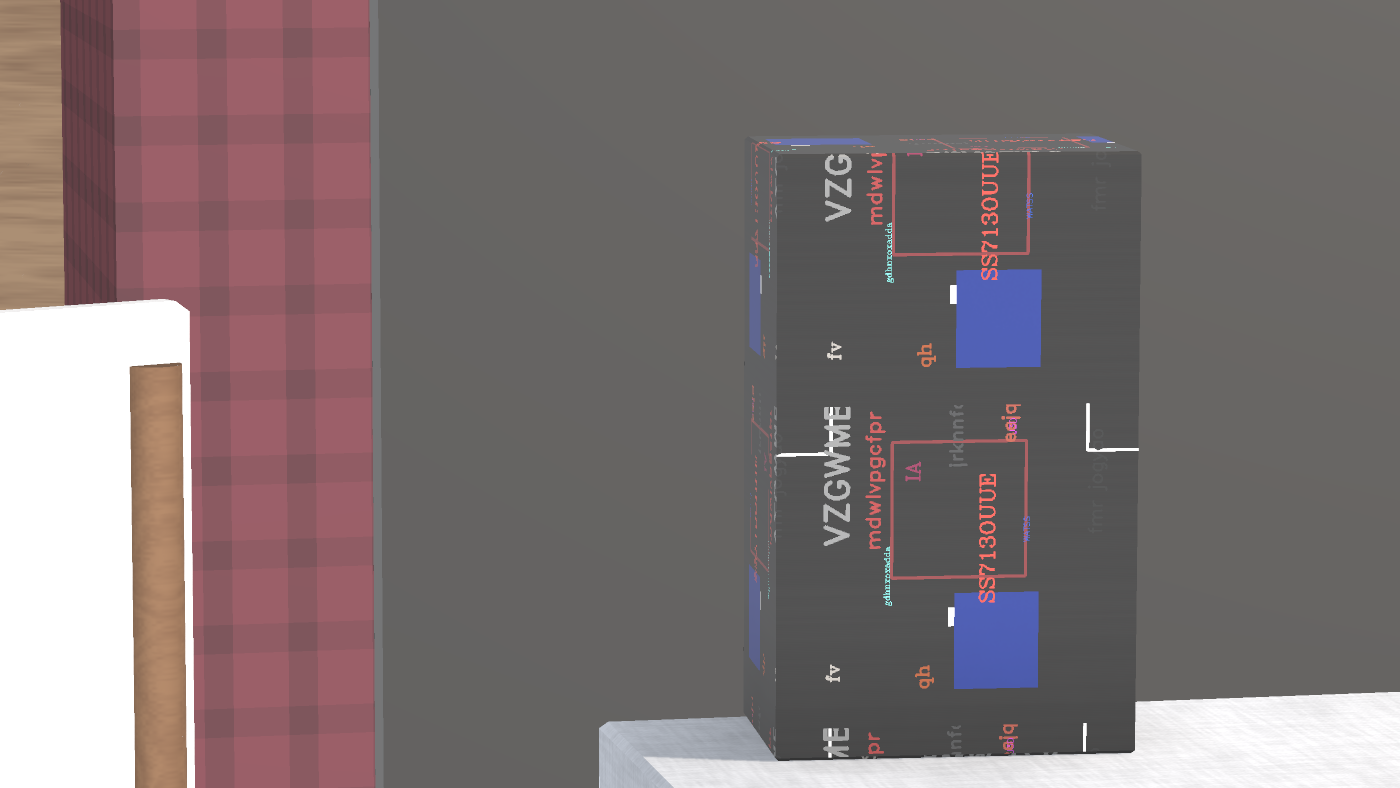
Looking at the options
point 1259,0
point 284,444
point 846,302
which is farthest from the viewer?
point 284,444

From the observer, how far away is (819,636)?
127.2cm

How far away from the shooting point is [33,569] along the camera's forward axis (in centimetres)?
245.7

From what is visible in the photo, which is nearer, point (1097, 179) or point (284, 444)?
point (1097, 179)

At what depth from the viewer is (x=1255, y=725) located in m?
1.323

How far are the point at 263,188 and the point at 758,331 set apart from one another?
84.05 inches

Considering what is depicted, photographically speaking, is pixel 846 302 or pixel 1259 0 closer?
pixel 846 302

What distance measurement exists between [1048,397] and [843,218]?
69mm

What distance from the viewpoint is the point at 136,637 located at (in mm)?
2491

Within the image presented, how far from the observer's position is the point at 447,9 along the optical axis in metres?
1.636

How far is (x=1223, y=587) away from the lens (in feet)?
5.622

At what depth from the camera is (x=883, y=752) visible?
127.7 centimetres

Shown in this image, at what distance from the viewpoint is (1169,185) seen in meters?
1.692

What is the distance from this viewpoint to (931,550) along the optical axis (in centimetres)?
127.3

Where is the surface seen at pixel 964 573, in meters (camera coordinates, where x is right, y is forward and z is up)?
(0.067, 1.274, -0.045)

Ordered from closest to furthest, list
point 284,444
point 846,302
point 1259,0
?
point 846,302
point 1259,0
point 284,444

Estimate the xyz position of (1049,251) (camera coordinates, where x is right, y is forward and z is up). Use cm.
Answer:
(8.7, 126.7, 3.6)

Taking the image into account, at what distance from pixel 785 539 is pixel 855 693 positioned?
43 mm

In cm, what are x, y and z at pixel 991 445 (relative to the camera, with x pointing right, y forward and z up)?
(7.3, 127.1, -1.3)

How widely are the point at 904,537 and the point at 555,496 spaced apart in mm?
404

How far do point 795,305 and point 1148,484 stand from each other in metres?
0.464

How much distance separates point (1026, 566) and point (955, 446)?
0.118 feet
